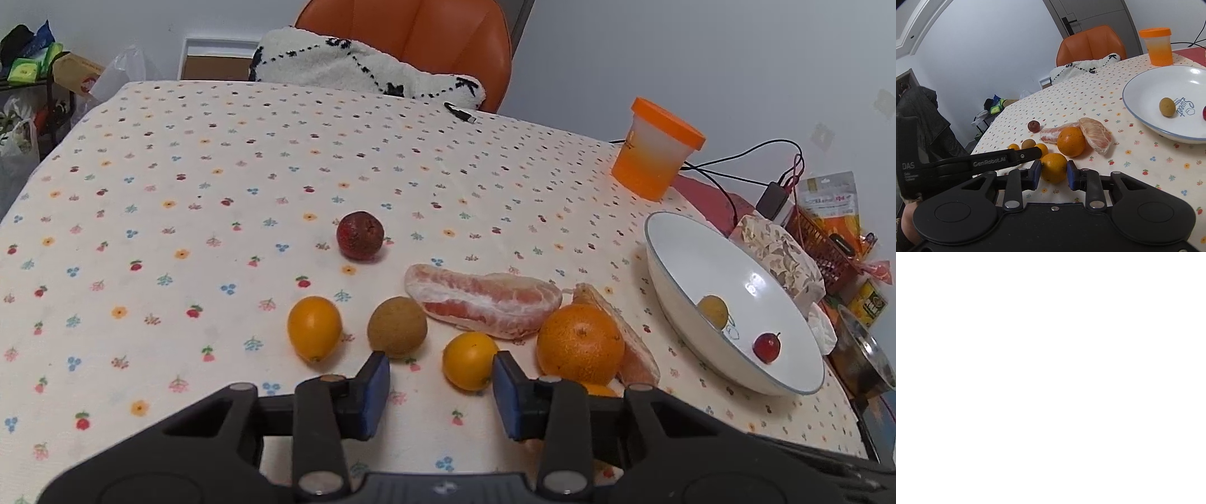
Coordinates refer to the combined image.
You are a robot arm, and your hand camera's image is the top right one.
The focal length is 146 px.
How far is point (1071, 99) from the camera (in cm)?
35.7
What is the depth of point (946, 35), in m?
1.328
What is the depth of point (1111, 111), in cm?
24.2
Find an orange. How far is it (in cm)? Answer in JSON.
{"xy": [1053, 167], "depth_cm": 13.5}
